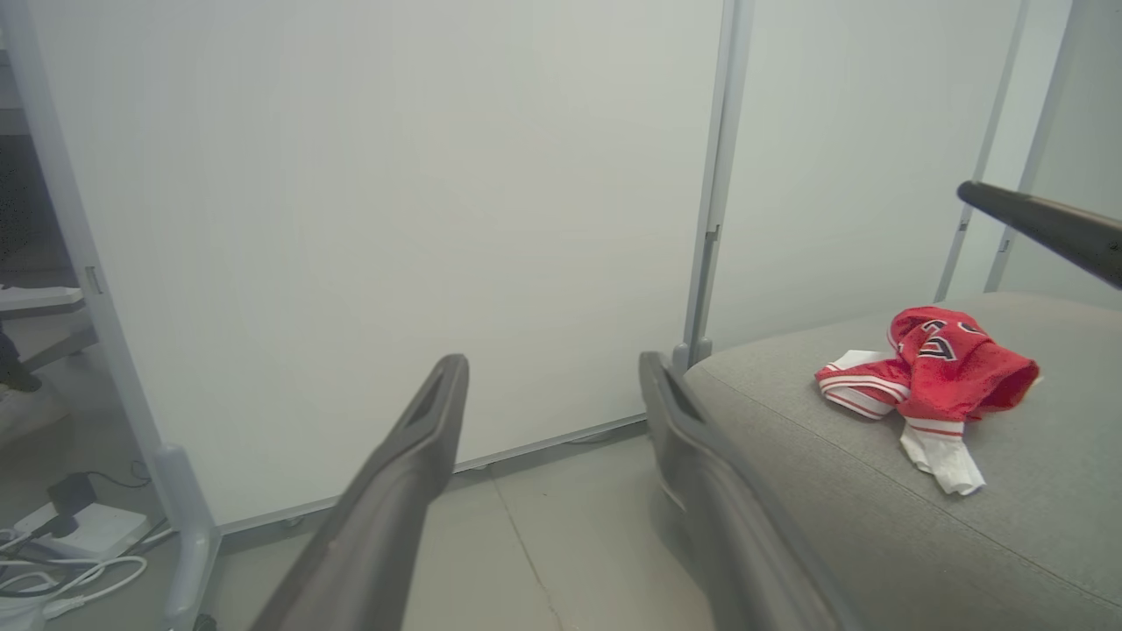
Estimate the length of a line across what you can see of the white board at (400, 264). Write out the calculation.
Real size ~ 90.1 cm
Edges: (102, 264), (689, 264)
Size in pixels = 689 - 102 = 587 px
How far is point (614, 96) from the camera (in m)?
0.701
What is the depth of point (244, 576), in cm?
63.5
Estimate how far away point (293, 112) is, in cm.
51.5
